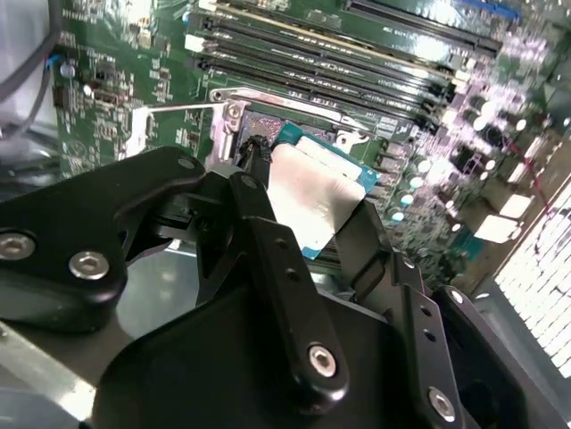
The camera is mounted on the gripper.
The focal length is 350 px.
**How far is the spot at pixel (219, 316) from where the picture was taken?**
About 7 cm.

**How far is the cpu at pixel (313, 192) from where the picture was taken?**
About 15 cm.

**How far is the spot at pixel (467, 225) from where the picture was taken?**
About 25 cm.

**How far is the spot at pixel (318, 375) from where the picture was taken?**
About 6 cm.

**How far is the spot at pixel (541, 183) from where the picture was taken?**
About 22 cm.

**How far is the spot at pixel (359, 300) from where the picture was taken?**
About 13 cm.

